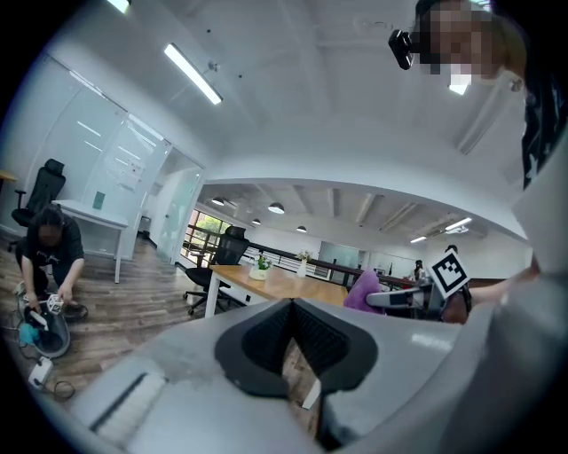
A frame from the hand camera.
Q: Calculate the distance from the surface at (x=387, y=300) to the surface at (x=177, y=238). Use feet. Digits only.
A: 11.8
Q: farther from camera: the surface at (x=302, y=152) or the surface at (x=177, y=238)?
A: surface at (x=177, y=238)
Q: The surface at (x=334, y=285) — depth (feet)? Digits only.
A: 4.7
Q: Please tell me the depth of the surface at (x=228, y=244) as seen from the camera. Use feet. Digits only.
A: 6.2
